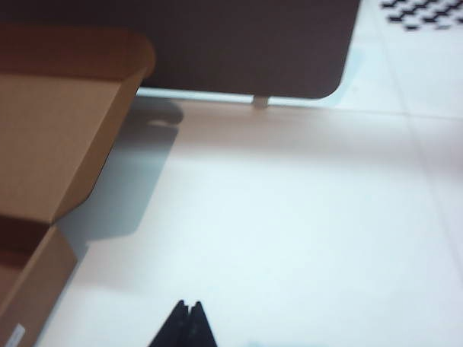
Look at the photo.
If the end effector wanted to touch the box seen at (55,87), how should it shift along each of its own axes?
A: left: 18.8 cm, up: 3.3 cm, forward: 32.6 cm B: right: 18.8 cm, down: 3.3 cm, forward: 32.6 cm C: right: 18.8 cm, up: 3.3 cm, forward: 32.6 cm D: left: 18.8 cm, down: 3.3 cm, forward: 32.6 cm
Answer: D
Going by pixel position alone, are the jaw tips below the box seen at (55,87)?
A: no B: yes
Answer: B
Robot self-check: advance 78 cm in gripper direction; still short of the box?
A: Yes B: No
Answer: B
